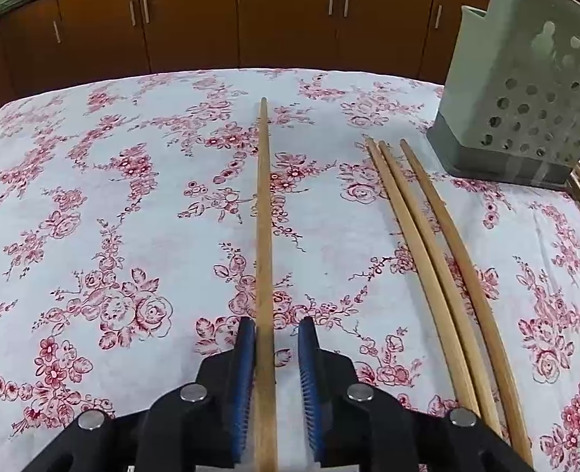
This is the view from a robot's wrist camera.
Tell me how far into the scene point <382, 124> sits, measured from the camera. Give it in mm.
I'd say 237 mm.
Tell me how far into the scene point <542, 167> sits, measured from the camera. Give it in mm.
I'd say 197 mm.
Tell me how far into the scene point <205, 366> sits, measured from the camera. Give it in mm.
I'd say 91 mm.
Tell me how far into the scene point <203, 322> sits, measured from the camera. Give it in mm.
I'd say 131 mm.
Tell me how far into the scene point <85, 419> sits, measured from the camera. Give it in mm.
I'd say 61 mm.
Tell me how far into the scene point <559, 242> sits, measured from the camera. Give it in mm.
I'd say 171 mm.
